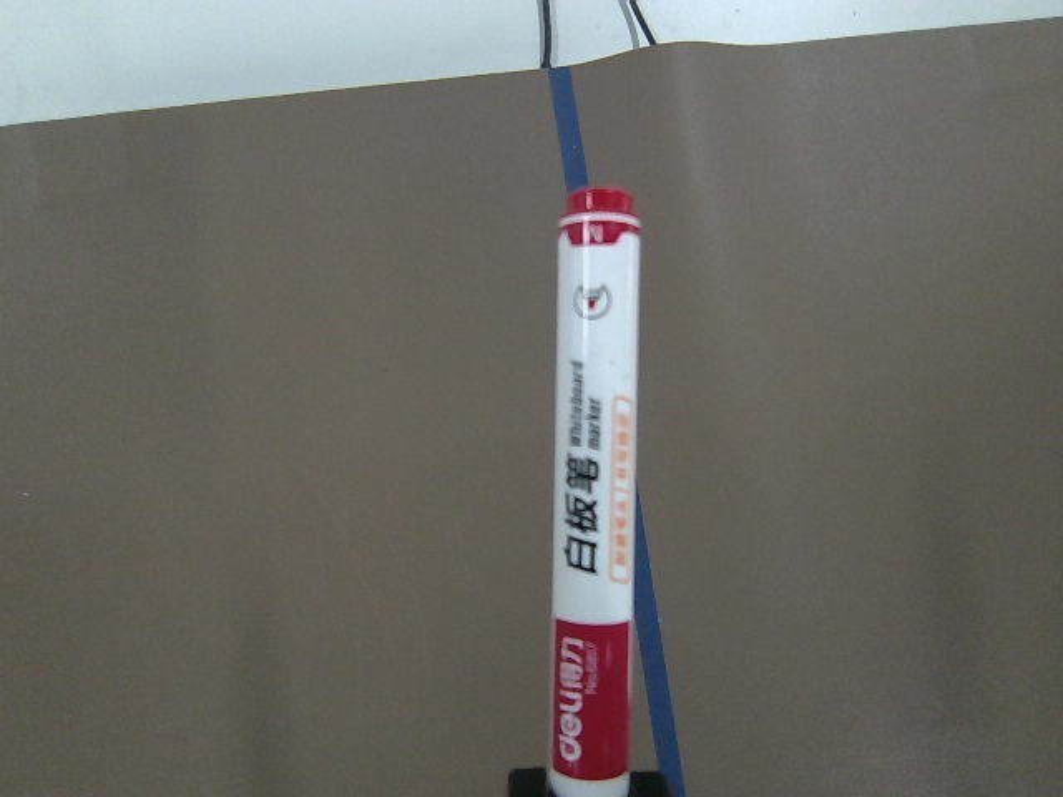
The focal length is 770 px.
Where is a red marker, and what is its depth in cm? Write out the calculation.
Location: (600, 224)
Edge pixels: (555, 491), (633, 493)
Apparent size = sqrt((633 - 555)^2 + (493 - 491)^2) = 78 px
Actual size ≈ 1.2 cm
Distance = focal length * actual size / apparent size = 770 * 1.2 / 78 = 11.8 cm
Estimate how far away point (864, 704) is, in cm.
32.2
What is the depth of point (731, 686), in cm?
31.8
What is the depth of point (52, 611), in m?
0.31
